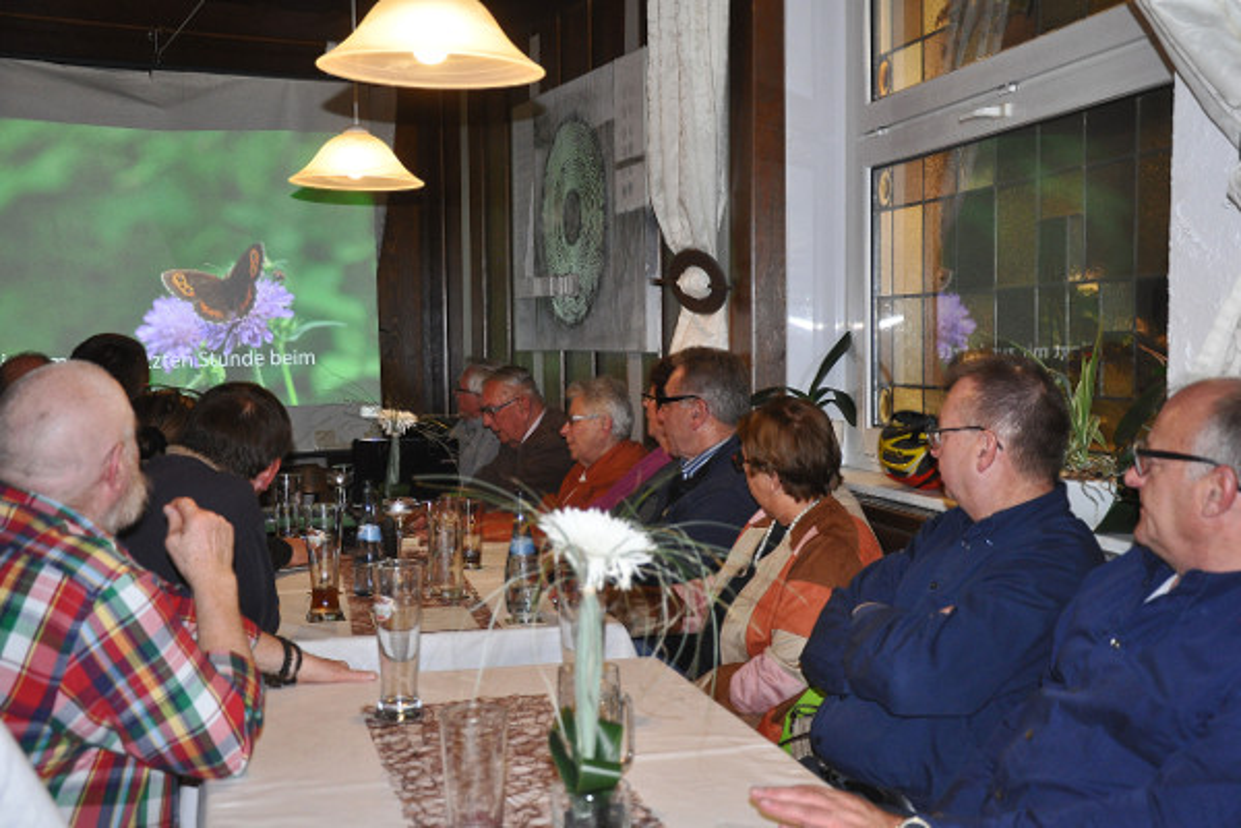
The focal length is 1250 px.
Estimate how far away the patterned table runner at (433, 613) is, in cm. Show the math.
Opposite edges: (347, 614), (490, 608)
Physical size: about 33.6 cm
Apparent size = sqrt((490 - 347)^2 + (614 - 608)^2) = 143 px
Distance = focal length * physical size / apparent size = 1250 * 33.6 / 143 = 293.7 cm
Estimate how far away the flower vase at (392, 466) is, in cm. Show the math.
Opposite edges: (392, 435), (392, 497)
Physical size: about 22.2 cm
Apparent size = 497 - 435 = 62 px
Distance = focal length * physical size / apparent size = 1250 * 22.2 / 62 = 447.6 cm
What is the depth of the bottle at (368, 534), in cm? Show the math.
Opposite edges: (370, 485), (360, 596)
Physical size: about 26.0 cm
Apparent size = sqrt((370 - 360)^2 + (596 - 485)^2) = 111 px
Distance = focal length * physical size / apparent size = 1250 * 26.0 / 111 = 292.8 cm
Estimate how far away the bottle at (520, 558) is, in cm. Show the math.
Opposite edges: (526, 507), (526, 624)
Physical size: about 25.4 cm
Apparent size = 624 - 507 = 117 px
Distance = focal length * physical size / apparent size = 1250 * 25.4 / 117 = 271.4 cm
